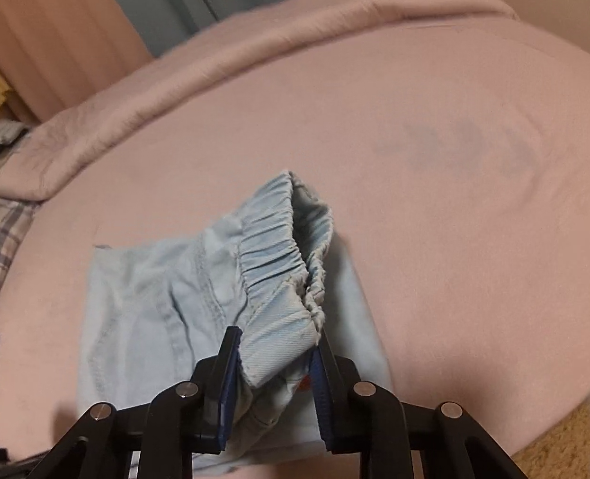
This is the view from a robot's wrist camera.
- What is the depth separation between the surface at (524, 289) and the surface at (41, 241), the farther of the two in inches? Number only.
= 15
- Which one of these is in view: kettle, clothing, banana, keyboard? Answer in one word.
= Clothing
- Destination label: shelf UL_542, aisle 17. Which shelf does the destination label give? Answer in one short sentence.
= The label gives shelf UL_542.
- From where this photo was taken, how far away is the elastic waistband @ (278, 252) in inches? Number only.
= 4
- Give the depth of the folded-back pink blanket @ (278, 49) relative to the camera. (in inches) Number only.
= 21
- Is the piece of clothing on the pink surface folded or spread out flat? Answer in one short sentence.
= The piece of clothing is folded.
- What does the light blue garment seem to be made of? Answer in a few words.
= Denim or cotton fabric
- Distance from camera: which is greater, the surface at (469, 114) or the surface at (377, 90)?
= surface at (377, 90)
